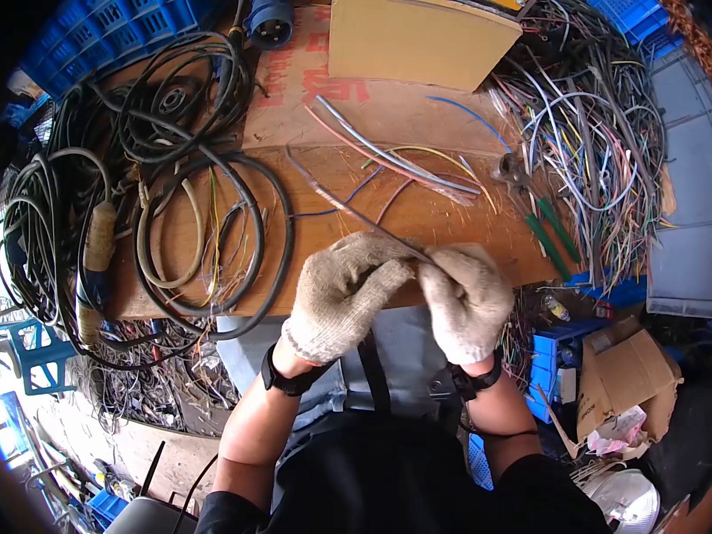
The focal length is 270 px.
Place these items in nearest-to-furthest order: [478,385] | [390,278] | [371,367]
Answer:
1. [390,278]
2. [478,385]
3. [371,367]

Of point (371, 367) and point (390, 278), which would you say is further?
point (371, 367)

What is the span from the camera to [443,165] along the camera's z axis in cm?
30.8

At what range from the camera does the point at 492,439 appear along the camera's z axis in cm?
30.3

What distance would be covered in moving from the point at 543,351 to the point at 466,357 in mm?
955

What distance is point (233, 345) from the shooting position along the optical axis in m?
0.426

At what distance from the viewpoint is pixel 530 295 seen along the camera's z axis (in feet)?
3.280

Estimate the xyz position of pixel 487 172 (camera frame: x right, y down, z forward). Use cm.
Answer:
(16.7, -12.4, 31.0)

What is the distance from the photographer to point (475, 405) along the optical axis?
30.5 cm

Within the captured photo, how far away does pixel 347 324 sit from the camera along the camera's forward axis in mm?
214

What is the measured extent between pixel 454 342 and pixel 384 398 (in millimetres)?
233

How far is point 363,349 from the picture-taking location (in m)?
0.442

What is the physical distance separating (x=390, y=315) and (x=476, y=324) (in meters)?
0.255

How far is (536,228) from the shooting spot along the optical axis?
304 millimetres

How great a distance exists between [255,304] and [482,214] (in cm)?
28.8

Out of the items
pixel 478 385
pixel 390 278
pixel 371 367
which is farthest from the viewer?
pixel 371 367

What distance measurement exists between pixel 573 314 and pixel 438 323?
1.327m

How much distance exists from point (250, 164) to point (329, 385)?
33.8 centimetres

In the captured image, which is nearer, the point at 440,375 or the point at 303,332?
the point at 303,332

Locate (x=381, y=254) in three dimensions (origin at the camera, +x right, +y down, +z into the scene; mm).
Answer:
(20, -9, 211)

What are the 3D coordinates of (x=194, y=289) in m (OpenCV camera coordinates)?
(-0.186, 0.025, 0.274)

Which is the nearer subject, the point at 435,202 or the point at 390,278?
the point at 390,278

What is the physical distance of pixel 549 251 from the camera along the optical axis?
311mm
